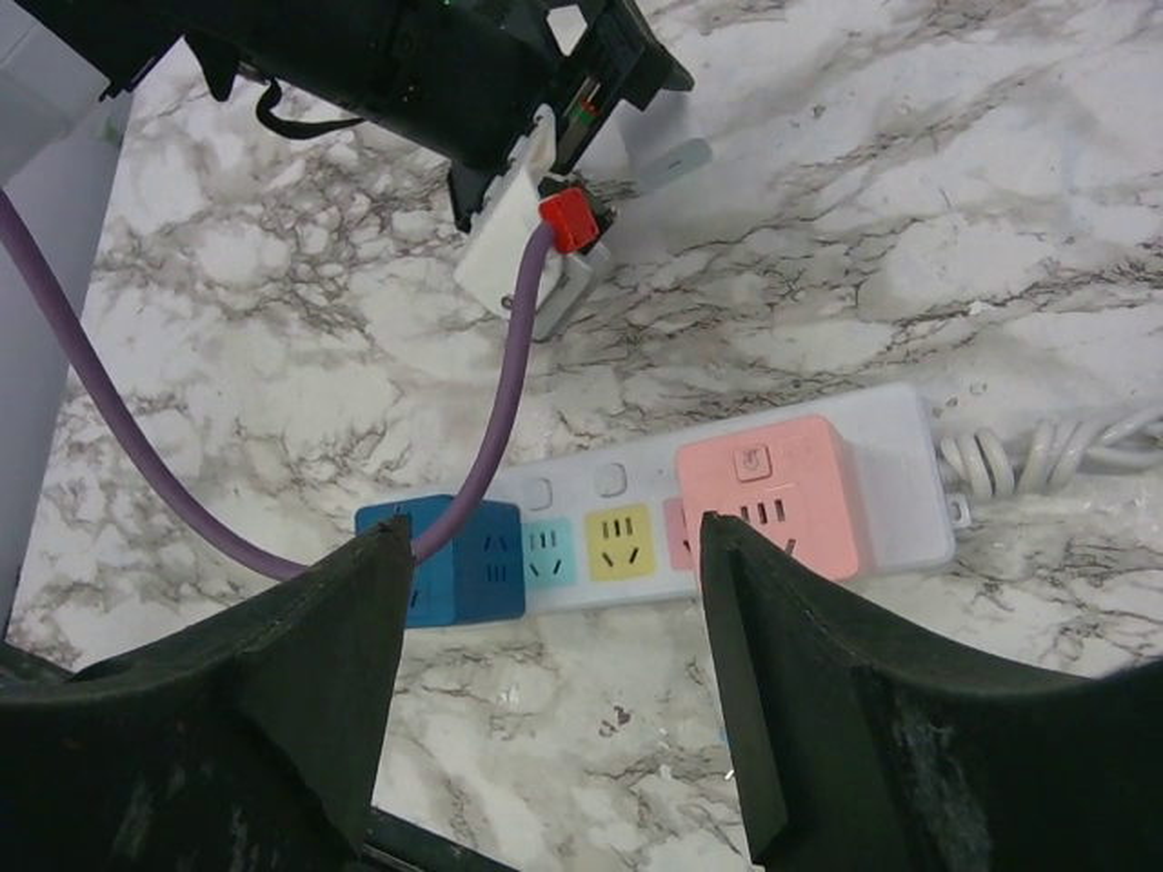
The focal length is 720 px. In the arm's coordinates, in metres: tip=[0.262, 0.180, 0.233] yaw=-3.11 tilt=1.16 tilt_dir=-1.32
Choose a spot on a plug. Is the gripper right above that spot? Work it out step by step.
Plug: at (782, 476)
Spot straight below the gripper: (782, 576)
Offset right in the picture ≈ 0.021 m
Offset up in the picture ≈ 0.031 m
Picture right, in the arm's axes = (cos(yaw), sin(yaw)) = (cos(-3.11), sin(-3.11)) = (-1.000, -0.032)
Picture up, in the arm's axes = (-sin(yaw), cos(yaw)) = (0.032, -1.000)
Move = offset right × picture right + offset up × picture up = 0.021 × (-1.000, -0.032) + 0.031 × (0.032, -1.000) = (-0.020, -0.032) m
New position = tip + move = (0.262, 0.180) + (-0.020, -0.032) = (0.242, 0.148) m
Distance to move = √((-0.020)² + (-0.032)²) = 0.038 m
Lined up (within 0.02 m)? 0.038 ≥ 0.02, so no
